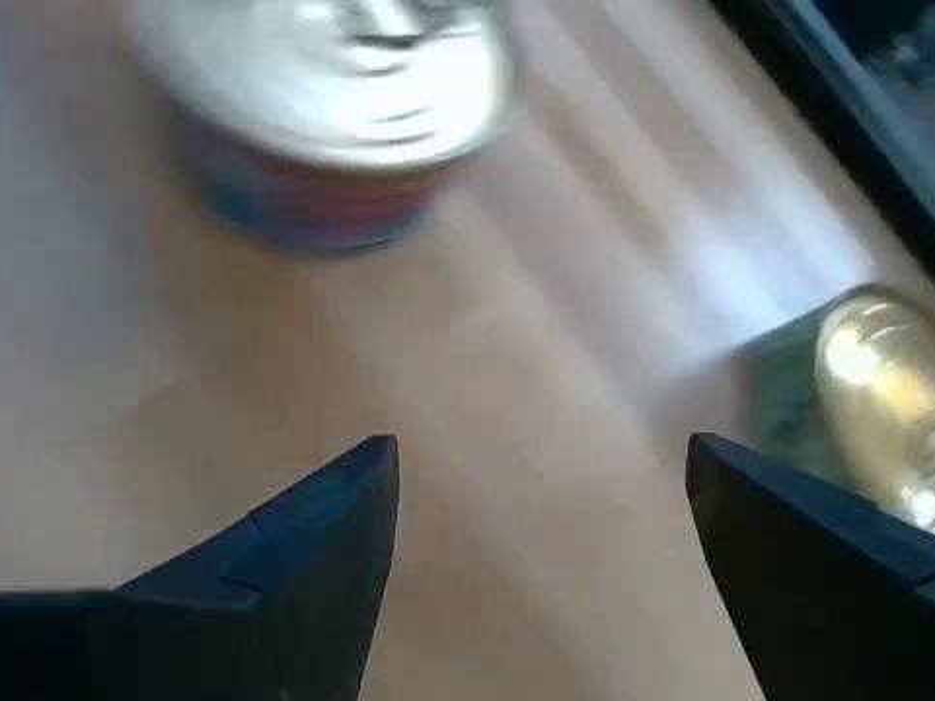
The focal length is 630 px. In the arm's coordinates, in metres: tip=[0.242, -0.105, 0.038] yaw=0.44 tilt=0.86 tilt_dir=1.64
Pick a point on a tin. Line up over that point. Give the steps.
Tin: pixel (873, 411)
Spot straight below the gripper: (450, 511)
Error right in the picture ~ 0.123 m
Error up in the picture ~ 0.034 m
Picture right, in the arm's axes = (cos(yaw), sin(yaw)) = (cos(0.44), sin(0.44)) = (0.905, 0.426)
Picture up, in the arm's axes = (-sin(yaw), cos(yaw)) = (-0.426, 0.905)
Move = error right * picture right + error up * picture up = 0.123 * (0.905, 0.426) + 0.034 * (-0.426, 0.905) = (0.097, 0.083) m
Goal = tip + move = (0.242, -0.105) + (0.097, 0.083) = (0.339, -0.022) m
Length of the move = sqrt(0.097**2 + 0.083**2) = 0.128 m
Lined up already (within 0.02 m)? 0.128 >= 0.02, so no
